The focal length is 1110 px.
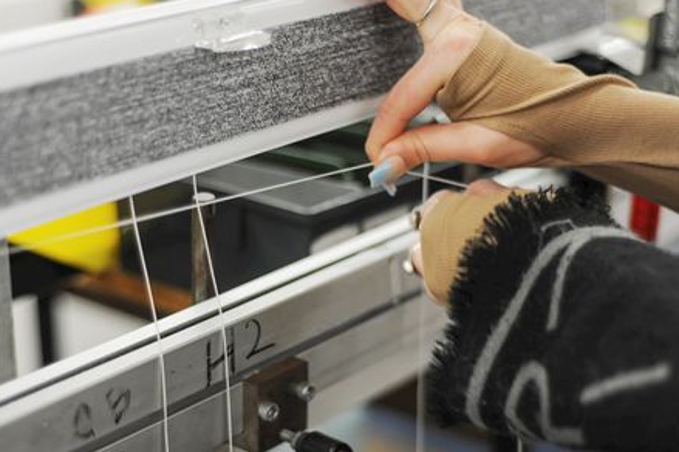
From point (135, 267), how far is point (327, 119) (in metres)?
0.42

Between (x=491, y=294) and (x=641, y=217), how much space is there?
554 mm

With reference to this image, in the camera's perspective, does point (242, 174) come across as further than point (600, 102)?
Yes

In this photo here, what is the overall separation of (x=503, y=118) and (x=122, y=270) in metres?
0.51

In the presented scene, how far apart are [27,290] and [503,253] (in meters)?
0.73

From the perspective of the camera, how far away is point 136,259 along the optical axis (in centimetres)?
104

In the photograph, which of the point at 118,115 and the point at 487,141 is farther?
the point at 487,141

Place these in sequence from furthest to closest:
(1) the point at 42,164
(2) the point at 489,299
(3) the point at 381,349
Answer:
(3) the point at 381,349 → (2) the point at 489,299 → (1) the point at 42,164

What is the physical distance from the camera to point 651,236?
113 cm

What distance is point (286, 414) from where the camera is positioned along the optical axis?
2.42 ft

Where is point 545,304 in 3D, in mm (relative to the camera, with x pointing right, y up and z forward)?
(106, -40, 570)

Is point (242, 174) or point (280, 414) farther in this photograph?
point (242, 174)

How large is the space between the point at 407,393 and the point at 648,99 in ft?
3.62

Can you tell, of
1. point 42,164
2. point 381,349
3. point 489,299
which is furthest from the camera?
point 381,349

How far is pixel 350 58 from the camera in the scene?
695 millimetres

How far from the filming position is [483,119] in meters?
0.72

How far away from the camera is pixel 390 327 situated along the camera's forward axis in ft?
2.83

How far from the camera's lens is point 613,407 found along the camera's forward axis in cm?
50

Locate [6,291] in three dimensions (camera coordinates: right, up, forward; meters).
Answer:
(-0.21, -0.04, 0.69)

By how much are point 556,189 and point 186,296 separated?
30 cm

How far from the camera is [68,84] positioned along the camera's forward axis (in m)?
0.51

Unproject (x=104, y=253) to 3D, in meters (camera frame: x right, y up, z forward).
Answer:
(-0.24, -0.03, 1.12)

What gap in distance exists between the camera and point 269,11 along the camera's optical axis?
2.06ft
